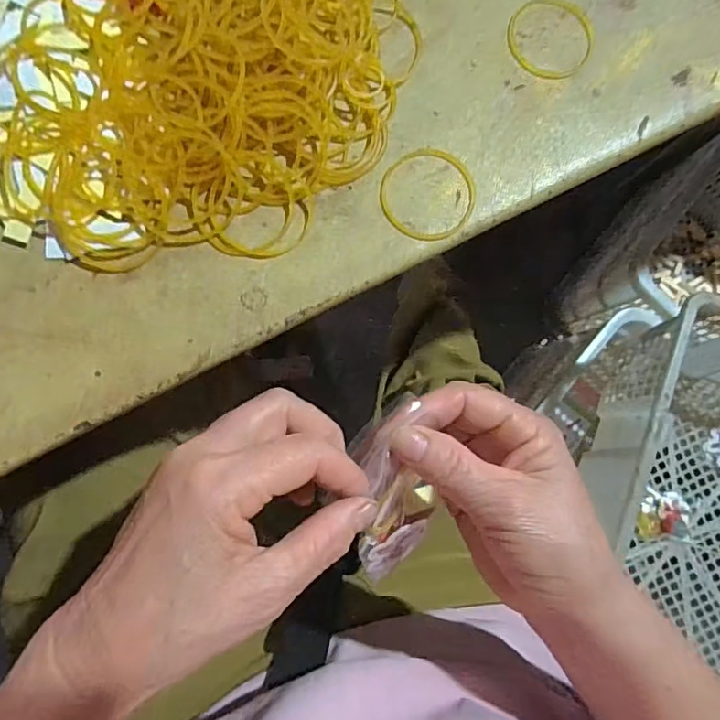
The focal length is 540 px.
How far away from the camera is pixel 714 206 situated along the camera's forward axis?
99.8 centimetres

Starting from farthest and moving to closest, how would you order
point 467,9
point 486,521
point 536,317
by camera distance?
point 536,317, point 467,9, point 486,521

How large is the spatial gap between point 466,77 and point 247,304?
0.168 m

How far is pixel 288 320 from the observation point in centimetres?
26.0

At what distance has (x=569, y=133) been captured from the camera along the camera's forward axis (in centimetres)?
28.5

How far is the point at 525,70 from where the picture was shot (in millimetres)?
287

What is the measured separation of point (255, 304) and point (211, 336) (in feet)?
0.084

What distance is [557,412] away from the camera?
0.976 m

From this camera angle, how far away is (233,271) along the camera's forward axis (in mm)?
260

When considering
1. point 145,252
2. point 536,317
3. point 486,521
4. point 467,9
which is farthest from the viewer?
point 536,317

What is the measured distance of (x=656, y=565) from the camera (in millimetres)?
692

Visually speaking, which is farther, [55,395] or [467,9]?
[467,9]

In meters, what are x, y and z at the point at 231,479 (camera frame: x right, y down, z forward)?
(-0.049, 0.045, 0.205)

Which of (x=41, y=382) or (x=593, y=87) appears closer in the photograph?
(x=41, y=382)

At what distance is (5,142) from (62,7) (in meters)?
0.074

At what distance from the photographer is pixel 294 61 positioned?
0.259 meters

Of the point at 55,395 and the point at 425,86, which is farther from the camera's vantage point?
the point at 425,86

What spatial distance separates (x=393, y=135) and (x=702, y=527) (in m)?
0.695

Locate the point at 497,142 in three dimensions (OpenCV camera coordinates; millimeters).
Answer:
(73, -116, 282)

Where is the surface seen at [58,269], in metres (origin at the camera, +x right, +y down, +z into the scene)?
(-0.141, -0.042, 0.252)

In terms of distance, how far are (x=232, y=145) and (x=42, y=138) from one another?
0.087 meters

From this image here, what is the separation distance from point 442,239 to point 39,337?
19.8 cm

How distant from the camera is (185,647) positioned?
195mm
